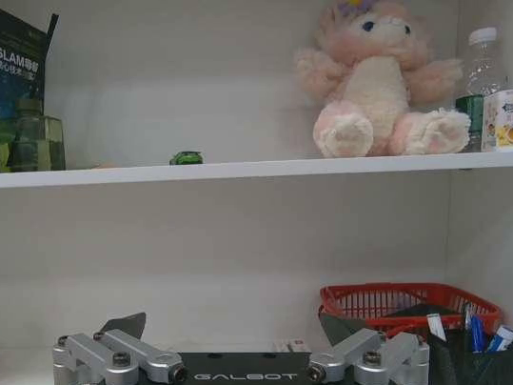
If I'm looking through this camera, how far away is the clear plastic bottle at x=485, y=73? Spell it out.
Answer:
fifty-four centimetres
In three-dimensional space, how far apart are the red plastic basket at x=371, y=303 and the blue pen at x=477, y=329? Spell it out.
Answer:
twenty-two centimetres
